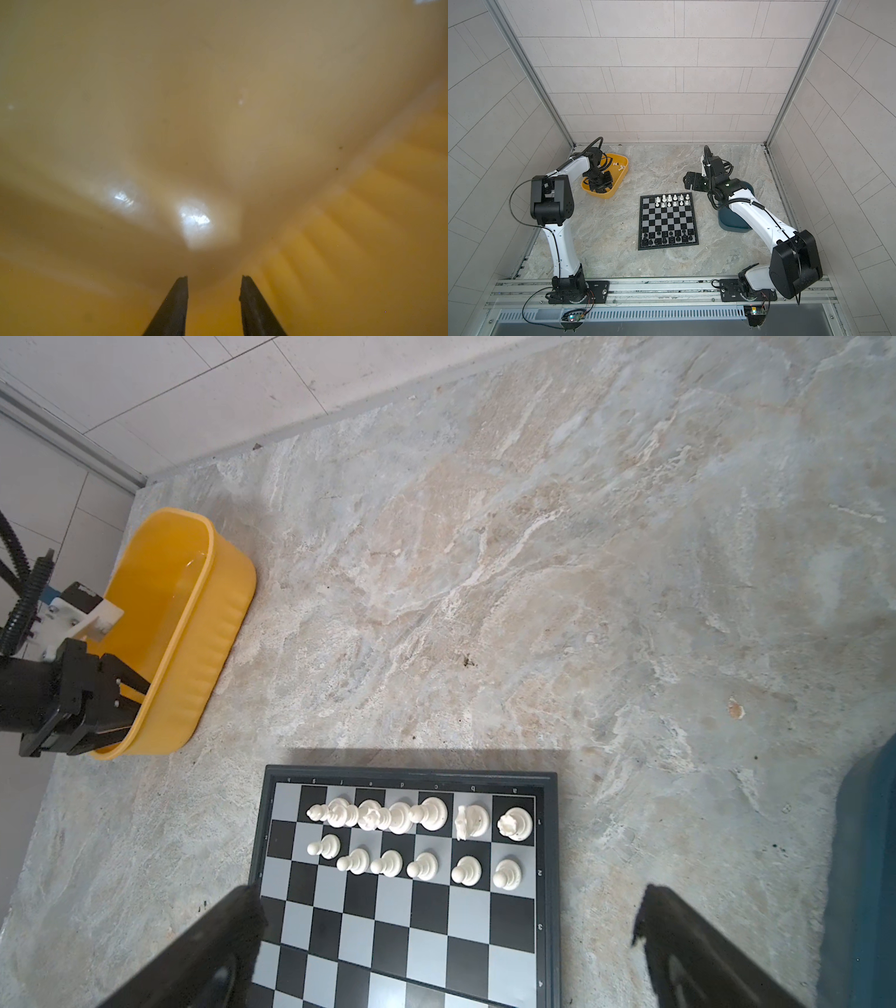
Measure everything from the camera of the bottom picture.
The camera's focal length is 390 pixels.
Along the approach direction, how far is the yellow tray at x=181, y=623 past the fingertips?
Answer:
301 millimeters
Right or left: which way to slide the gripper toward the yellow tray at x=181, y=623?
Answer:
left
